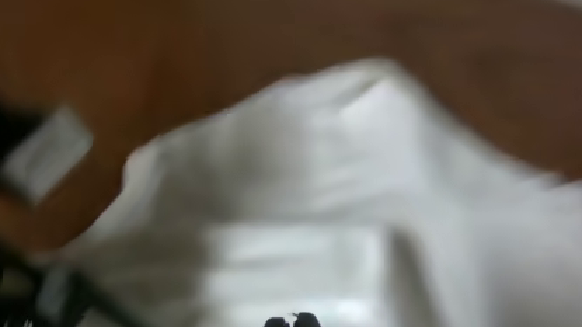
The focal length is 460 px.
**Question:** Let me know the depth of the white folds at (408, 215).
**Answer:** 27.3 cm

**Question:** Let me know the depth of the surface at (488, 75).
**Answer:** 32.8 cm

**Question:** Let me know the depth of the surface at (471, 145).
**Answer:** 29.5 cm

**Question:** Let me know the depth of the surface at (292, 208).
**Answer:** 29.1 cm

